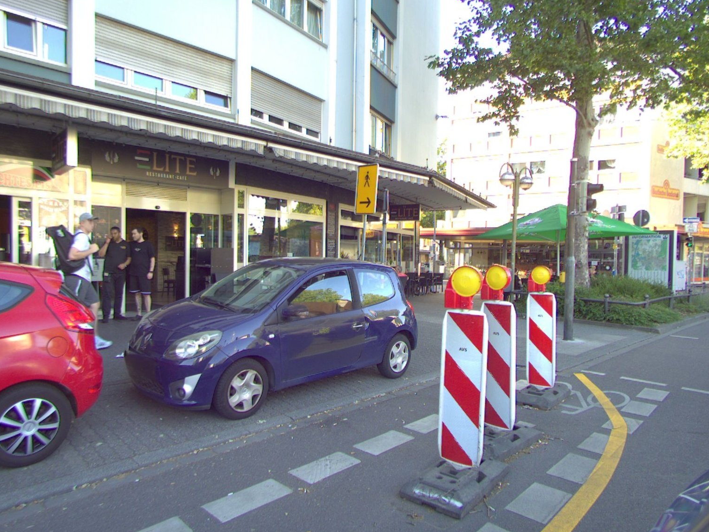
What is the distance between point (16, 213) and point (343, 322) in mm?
6527

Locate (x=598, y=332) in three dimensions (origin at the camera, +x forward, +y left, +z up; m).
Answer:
(9.80, -4.92, -1.29)

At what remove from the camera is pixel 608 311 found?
11.2 metres

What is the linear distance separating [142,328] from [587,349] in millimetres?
7038

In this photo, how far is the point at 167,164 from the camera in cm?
958

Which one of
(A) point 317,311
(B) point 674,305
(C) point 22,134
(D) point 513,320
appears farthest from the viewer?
(B) point 674,305

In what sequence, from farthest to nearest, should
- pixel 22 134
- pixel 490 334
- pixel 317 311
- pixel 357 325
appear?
pixel 490 334, pixel 22 134, pixel 317 311, pixel 357 325

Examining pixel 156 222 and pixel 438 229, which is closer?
pixel 156 222

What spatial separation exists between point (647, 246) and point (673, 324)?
20.8 ft

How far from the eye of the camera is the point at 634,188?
100 ft

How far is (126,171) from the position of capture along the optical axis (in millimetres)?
8963

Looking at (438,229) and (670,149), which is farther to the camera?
(438,229)

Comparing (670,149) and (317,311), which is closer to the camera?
(317,311)

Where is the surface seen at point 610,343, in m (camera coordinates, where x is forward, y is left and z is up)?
(8.67, -4.54, -1.33)

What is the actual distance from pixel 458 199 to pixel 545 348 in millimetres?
11641

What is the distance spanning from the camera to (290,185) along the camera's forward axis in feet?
40.4

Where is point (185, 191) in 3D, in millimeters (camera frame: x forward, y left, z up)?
(10643, 3979, 1691)

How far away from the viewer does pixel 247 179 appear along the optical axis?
11014mm

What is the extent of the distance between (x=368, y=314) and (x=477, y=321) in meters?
6.05

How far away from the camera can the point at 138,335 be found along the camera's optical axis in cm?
454

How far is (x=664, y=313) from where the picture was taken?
11.3m

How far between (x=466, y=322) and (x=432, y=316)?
103cm

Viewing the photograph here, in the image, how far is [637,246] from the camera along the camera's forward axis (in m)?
16.5
